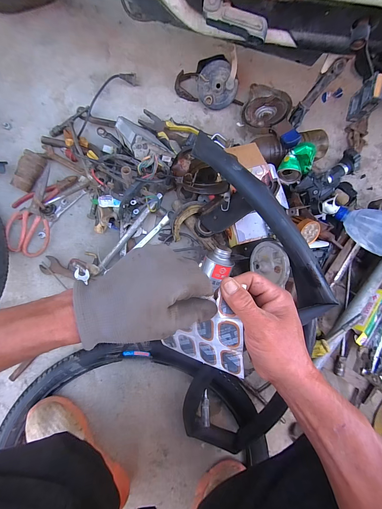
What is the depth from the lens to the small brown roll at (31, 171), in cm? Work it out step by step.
Edges: (37, 153), (18, 189)
Actual span across the view ~ 9.3 cm
Span in pixels = sqrt((37 - 18)**2 + (189 - 153)**2) = 41 px
Focal length ~ 240 px
Depth = focal length * actual span / span in pixels = 240 * 9.3 / 41 = 54.4 cm
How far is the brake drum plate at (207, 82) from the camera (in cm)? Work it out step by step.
Edges: (174, 81), (238, 81)
Actual span across the view ~ 15.6 cm
Span in pixels = 238 - 174 = 64 px
Depth = focal length * actual span / span in pixels = 240 * 15.6 / 64 = 58.5 cm
